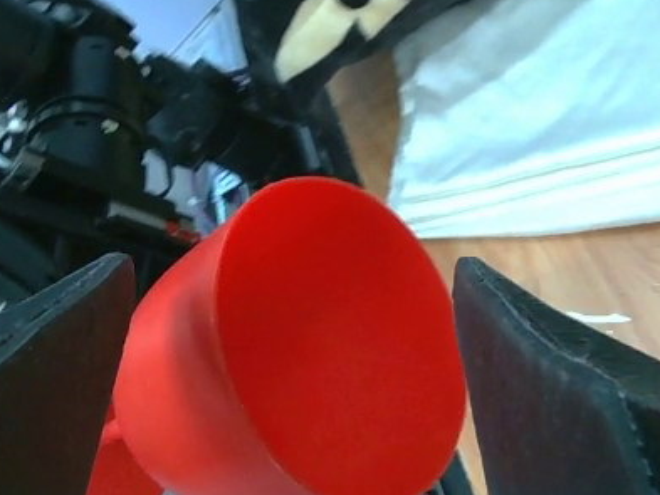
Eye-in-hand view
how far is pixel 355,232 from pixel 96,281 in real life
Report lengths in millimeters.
73
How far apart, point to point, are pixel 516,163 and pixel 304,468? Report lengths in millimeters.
310
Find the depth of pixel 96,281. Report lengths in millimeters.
124
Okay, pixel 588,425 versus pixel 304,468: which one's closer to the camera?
pixel 588,425
